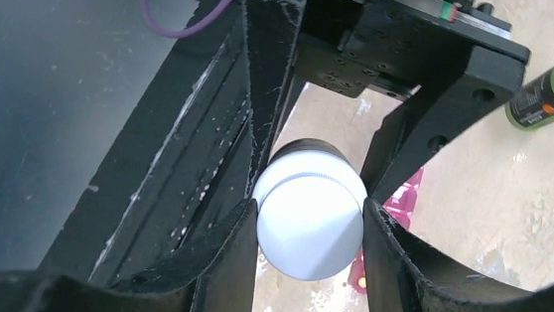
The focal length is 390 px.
Distance from the claw tips to the white cap is estimated at 14 millimetres.
